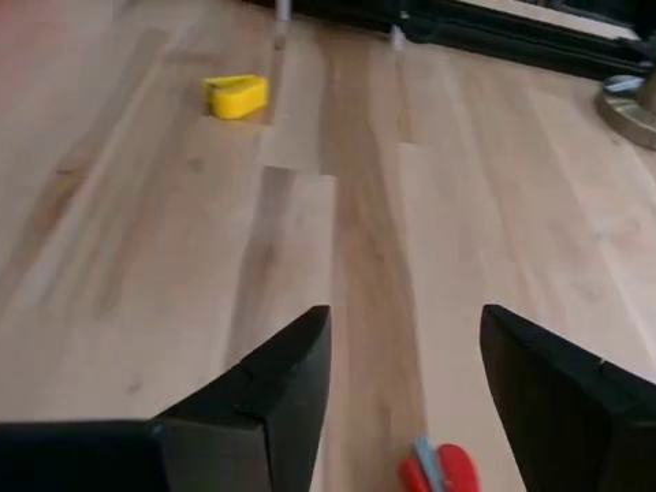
In this picture, how far from the camera is the spot at (466, 38)?
Options: 5 cm | 10 cm | 42 cm | 21 cm
42 cm
From the viewpoint of this shot, is the spot at (354, 364) under 49 cm away?
Options: Yes | No
Yes
At what distance from the camera does the spot at (648, 215) appear?
Options: 21 cm | 31 cm | 10 cm | 15 cm
31 cm
Is the distance from the camera to the spot at (178, 59) greater than the distance to the spot at (100, 335)?
Options: No | Yes
Yes
Which is farther away in this picture, the spot at (287, 78) or the spot at (595, 301)?
Options: the spot at (595, 301) | the spot at (287, 78)
the spot at (287, 78)
